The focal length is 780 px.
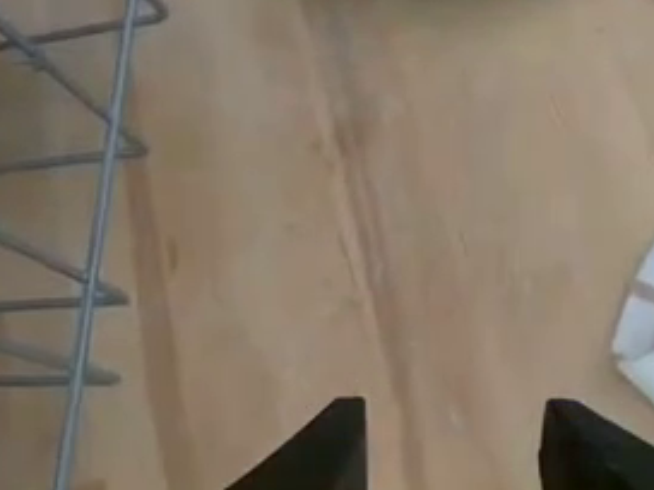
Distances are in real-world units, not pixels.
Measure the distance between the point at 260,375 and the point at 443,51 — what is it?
168 millimetres

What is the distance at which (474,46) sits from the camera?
0.356 meters

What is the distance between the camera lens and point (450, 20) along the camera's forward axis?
364 millimetres

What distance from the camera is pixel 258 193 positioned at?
0.366 metres

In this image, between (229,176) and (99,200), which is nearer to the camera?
(99,200)

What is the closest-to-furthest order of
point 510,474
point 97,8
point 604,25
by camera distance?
1. point 510,474
2. point 604,25
3. point 97,8

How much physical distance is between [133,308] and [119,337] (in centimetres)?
1.5

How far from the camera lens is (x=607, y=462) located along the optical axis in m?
0.079

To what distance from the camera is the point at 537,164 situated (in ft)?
1.075

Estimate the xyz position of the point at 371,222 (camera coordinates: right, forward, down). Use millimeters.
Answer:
(20, 343, -9)

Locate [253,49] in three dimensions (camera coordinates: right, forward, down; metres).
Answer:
(-0.036, 0.394, -0.096)

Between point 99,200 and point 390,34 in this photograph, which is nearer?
point 99,200

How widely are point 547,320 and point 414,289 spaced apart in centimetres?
5.6

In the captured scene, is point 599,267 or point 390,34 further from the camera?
point 390,34

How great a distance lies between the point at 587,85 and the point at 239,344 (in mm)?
188

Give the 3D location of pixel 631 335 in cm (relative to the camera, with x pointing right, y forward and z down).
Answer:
(11.6, 28.9, 3.4)

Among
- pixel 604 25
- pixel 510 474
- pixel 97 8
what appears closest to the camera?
pixel 510 474

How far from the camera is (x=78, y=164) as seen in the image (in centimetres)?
40.5

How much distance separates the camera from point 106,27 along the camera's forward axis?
0.415 meters

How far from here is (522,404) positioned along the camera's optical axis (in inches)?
11.70

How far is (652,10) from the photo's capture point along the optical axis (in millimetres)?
335

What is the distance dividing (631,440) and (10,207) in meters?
0.380

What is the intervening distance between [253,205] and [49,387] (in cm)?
12.9
